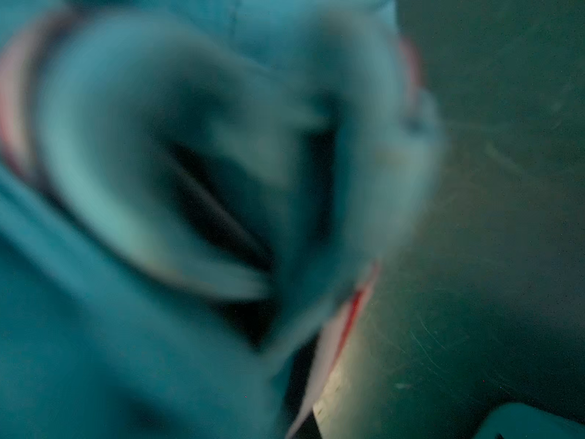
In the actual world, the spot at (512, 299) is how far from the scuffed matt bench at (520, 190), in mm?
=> approx. 63 mm
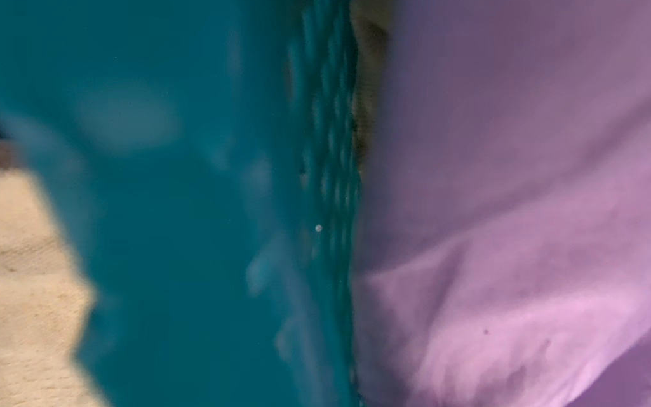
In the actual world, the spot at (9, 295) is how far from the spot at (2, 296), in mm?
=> approx. 2 mm
